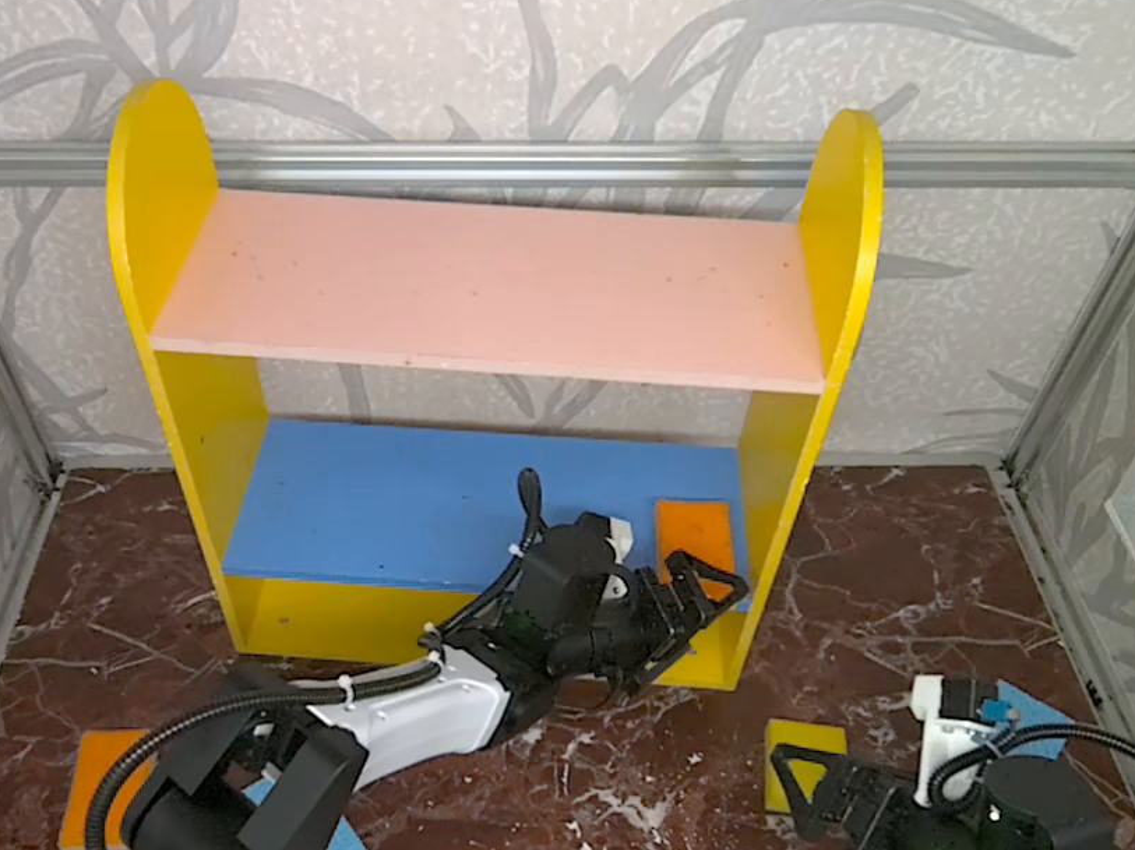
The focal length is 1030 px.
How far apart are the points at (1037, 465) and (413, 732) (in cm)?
97.1
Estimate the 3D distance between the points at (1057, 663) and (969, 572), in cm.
13.3
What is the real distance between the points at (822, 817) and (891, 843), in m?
0.050
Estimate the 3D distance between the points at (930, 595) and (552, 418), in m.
0.471
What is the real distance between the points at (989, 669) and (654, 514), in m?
0.396
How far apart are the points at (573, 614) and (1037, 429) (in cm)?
77.0
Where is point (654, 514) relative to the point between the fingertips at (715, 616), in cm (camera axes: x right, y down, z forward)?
-4.0, -9.3, 8.7
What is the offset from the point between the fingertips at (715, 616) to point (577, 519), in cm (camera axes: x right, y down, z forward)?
-12.1, -8.5, 0.7
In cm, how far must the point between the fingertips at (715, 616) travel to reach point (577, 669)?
16.9
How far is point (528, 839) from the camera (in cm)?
93.7
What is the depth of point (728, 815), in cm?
95.5
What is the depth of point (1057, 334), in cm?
115.1
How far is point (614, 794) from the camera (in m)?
0.967
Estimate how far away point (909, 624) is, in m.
1.095
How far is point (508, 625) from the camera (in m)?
0.772
